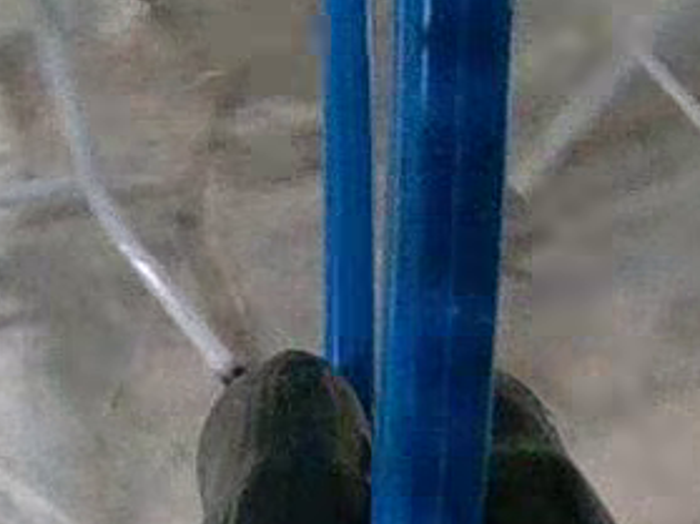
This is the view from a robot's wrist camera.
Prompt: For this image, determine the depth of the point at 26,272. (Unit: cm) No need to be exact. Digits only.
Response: 103

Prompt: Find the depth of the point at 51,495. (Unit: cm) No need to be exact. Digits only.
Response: 88

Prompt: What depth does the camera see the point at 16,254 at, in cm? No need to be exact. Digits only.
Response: 105

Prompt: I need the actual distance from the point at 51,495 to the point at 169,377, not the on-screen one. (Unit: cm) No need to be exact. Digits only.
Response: 16

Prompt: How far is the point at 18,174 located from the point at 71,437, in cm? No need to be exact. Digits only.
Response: 34

